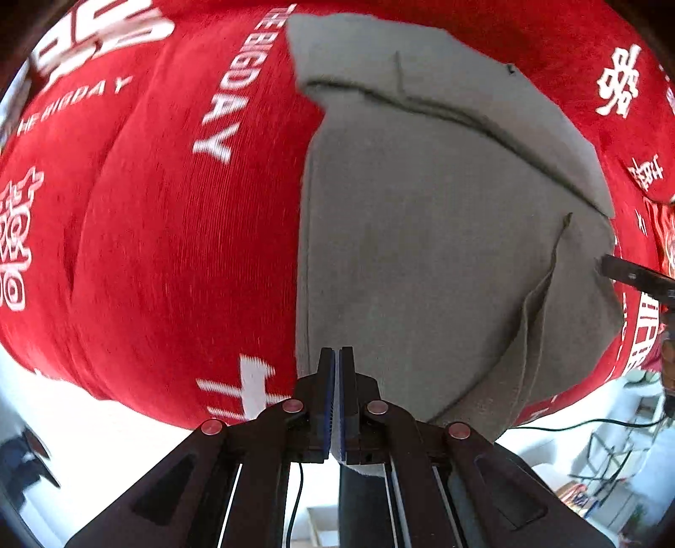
**Question:** What distance is the red printed cloth at (148, 211) from the camera at, in inches?
**Answer:** Approximately 8.1 inches.

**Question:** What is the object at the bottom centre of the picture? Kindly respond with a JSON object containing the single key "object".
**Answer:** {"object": "black two-fingered gripper"}

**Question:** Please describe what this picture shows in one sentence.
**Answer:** A black gripper is positioned before a partly folded grey garment lying on a red surface printed with white lettering and designs, with part of another dark gripper visible at the right edge.

**Question:** What's the distance from my viewpoint to the spot at (445, 394), in inches?
**Answer:** Estimated at 7.1 inches.

**Question:** From this vantage point, how far off is the spot at (532, 296), in inches?
**Answer:** About 7.0 inches from the camera.

**Question:** Can you tell me which is farther away, the grey garment at (422, 253) or the spot at (209, 435)?
**Answer:** the grey garment at (422, 253)

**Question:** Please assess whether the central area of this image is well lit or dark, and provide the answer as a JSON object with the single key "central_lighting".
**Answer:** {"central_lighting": "well lit"}

